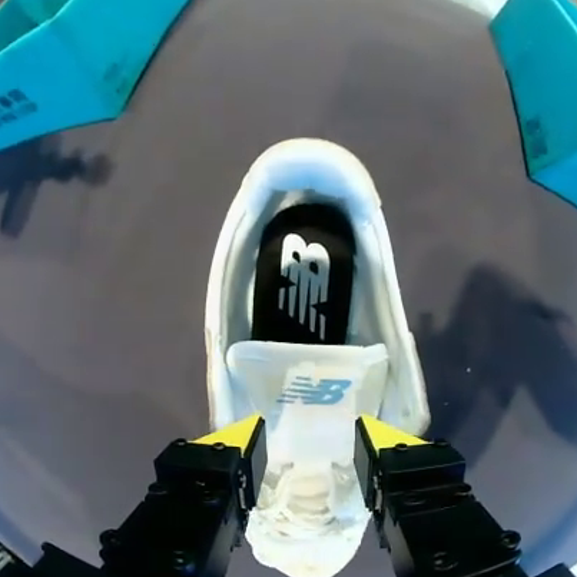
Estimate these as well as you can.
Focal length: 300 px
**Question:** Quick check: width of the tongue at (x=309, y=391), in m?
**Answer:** 0.057 m

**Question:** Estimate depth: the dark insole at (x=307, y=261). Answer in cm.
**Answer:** 17.2 cm

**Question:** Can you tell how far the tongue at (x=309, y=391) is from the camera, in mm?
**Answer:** 113 mm

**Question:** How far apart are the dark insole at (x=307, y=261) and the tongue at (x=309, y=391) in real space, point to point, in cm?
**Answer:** 8.3 cm

